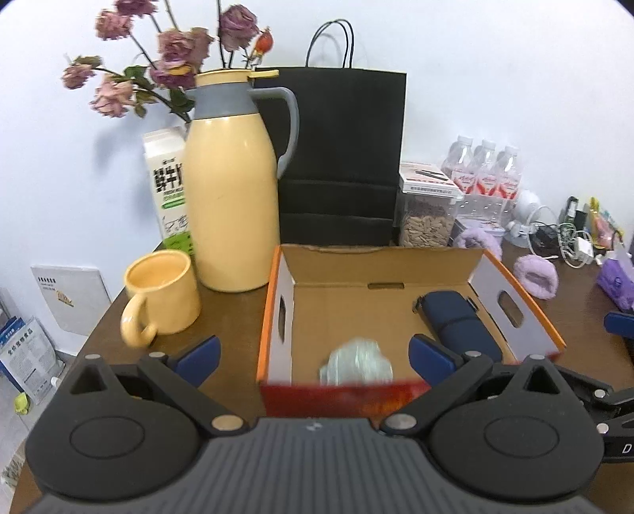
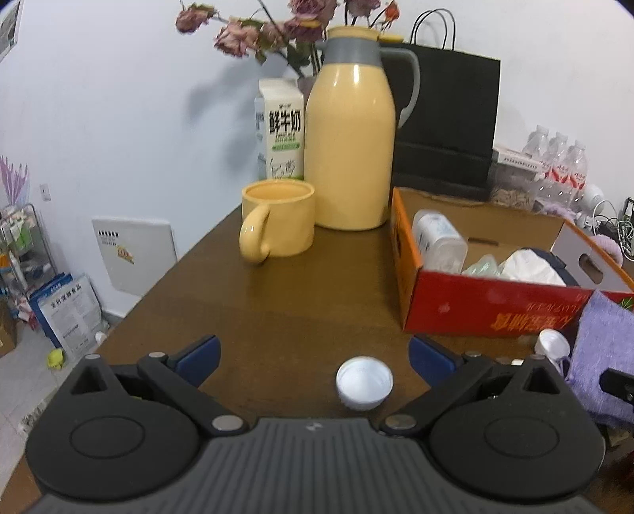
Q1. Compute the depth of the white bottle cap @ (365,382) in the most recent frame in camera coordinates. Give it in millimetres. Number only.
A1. 199

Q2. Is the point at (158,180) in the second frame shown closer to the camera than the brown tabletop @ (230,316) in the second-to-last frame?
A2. no

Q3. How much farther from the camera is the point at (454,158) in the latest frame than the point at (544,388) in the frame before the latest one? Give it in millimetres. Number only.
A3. 424

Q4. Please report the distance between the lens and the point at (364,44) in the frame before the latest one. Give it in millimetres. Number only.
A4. 455

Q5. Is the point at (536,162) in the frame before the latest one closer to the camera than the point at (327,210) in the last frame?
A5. no

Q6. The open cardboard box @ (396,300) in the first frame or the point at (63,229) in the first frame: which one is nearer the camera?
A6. open cardboard box @ (396,300) in the first frame

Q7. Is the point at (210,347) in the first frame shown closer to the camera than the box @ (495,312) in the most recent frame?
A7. yes

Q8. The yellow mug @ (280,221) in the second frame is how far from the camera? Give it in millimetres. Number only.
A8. 353

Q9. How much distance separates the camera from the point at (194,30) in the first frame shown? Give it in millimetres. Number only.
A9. 292

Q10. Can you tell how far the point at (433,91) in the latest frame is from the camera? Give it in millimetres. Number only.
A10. 447

